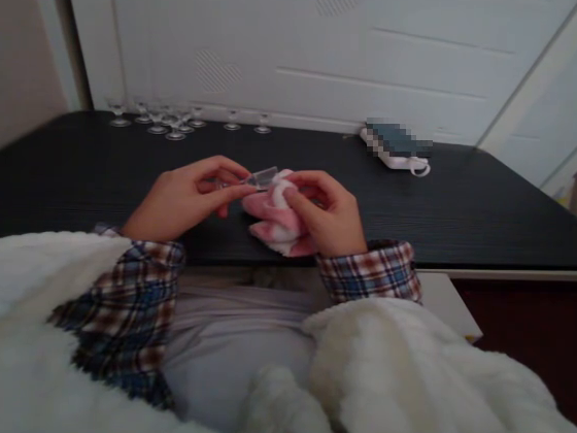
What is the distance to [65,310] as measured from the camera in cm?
26.0

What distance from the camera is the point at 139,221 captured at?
27.6cm

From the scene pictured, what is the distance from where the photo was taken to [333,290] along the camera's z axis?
0.997ft

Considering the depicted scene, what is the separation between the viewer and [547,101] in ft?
1.782

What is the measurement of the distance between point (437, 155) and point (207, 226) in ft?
1.604

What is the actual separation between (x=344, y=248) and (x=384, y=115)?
429 millimetres

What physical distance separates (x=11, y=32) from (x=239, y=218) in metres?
0.419

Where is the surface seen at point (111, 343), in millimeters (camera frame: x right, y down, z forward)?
(-115, 107, 255)

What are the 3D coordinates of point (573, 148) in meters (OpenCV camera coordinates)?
(0.654, -0.198, 0.674)

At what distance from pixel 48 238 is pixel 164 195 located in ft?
0.317

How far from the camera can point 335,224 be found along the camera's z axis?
295 mm

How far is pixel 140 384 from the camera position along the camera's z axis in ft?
0.853

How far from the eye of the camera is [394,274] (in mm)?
286

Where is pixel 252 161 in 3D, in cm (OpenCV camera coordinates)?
(-6.6, -13.2, 59.0)

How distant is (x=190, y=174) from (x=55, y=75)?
397 millimetres

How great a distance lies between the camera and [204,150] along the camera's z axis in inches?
24.17

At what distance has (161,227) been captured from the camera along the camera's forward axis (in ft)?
0.912
